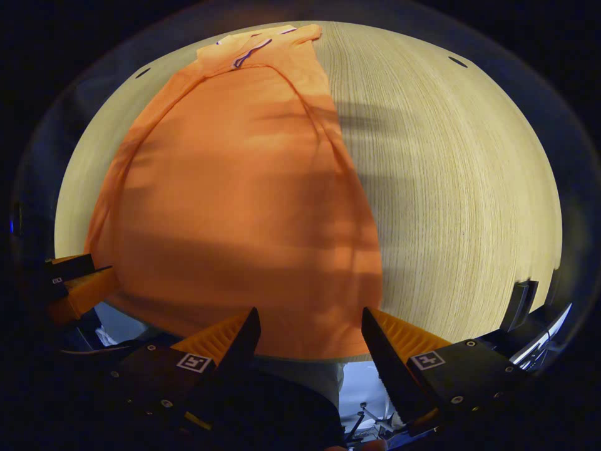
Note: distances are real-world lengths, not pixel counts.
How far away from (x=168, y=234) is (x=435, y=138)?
0.886 ft

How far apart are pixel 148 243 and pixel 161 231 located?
2.2 cm

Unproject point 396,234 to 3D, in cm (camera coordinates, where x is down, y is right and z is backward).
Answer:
(0.8, 7.3, -14.1)

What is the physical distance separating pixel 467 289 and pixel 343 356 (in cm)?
13.0

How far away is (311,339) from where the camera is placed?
0.131m

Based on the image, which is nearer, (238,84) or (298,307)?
(298,307)

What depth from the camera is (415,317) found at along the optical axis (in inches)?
5.12

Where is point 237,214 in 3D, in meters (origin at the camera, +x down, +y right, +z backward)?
(-0.009, -0.046, -0.144)

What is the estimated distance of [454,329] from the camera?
0.122m

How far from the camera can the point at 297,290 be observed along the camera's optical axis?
5.33 inches

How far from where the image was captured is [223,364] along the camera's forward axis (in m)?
0.070

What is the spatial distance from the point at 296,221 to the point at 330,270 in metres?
0.046

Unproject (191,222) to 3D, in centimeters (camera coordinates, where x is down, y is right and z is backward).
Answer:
(-0.3, -8.8, -14.5)

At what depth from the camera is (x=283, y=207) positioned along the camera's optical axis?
14.3 cm

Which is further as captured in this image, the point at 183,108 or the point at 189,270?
the point at 183,108

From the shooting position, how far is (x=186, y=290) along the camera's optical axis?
0.138 m

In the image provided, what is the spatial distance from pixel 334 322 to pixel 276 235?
0.277 feet

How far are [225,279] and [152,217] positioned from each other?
9.6cm

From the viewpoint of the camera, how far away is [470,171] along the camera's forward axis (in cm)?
14.4

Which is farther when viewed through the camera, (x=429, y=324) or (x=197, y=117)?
(x=197, y=117)

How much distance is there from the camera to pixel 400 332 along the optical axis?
0.094 meters
